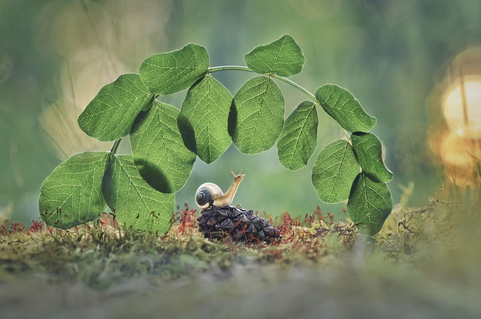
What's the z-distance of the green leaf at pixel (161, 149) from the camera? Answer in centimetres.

19.4cm

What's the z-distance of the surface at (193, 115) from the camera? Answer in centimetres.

19.0cm

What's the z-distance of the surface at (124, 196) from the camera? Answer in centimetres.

19.8cm

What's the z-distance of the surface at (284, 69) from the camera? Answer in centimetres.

18.3cm

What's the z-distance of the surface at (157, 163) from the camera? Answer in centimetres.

19.4cm

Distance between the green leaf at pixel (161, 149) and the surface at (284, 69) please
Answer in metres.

0.067m

